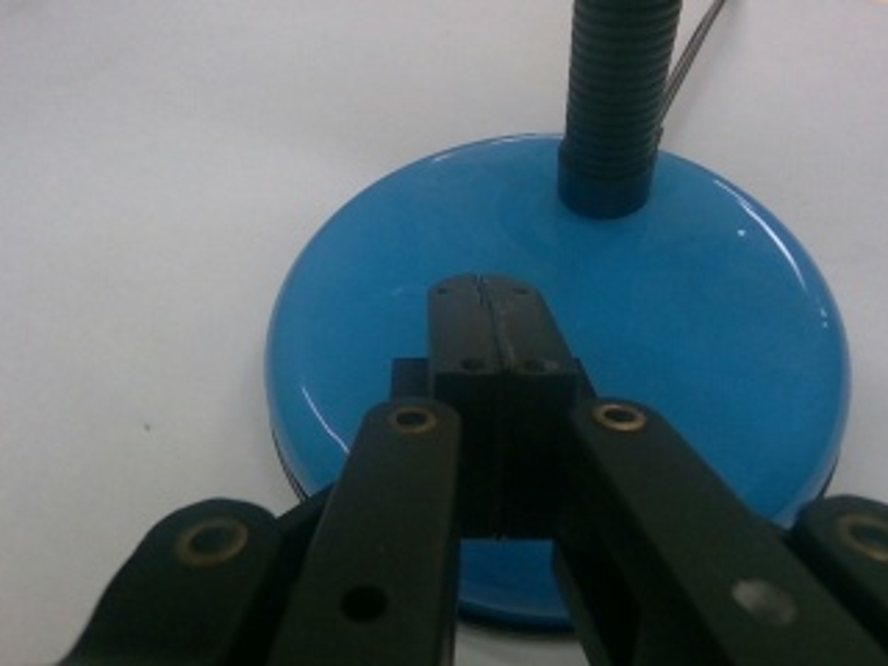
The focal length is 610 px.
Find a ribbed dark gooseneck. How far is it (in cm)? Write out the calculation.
Pixel: (614, 95)
Opposite edges: (566, 102), (660, 111)
Apparent size = √((660 - 566)² + (111 - 102)²) = 94 px
Real size ≈ 2.1 cm
Depth = focal length · real size / apparent size = 610 · 2.1 / 94 = 13.6 cm
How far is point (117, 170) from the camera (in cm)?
23.5
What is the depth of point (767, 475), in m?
0.115
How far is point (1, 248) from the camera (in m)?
0.213
